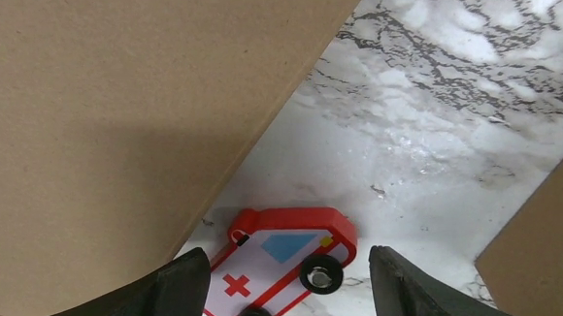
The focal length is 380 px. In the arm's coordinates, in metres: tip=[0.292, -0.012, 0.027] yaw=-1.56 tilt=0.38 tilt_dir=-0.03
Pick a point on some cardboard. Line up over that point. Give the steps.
Cardboard: at (100, 180)
Spot straight below the gripper: (288, 254)
Offset right in the image: about -0.065 m
Offset up in the image: about 0.034 m
Image right, in the arm's axes = (cos(yaw), sin(yaw)) = (cos(-1.56), sin(-1.56)) = (0.011, -1.000)
Image up, in the arm's axes = (-sin(yaw), cos(yaw)) = (1.000, 0.011)
Move = offset right * image right + offset up * image up = -0.065 * (0.011, -1.000) + 0.034 * (1.000, 0.011) = (0.033, 0.065) m
New position = tip + move = (0.292, -0.012) + (0.033, 0.065) = (0.325, 0.053) m
Length of the move = sqrt(0.033^2 + 0.065^2) = 0.073 m
Already lined up (within 0.02 m)? 0.073 >= 0.02, so no
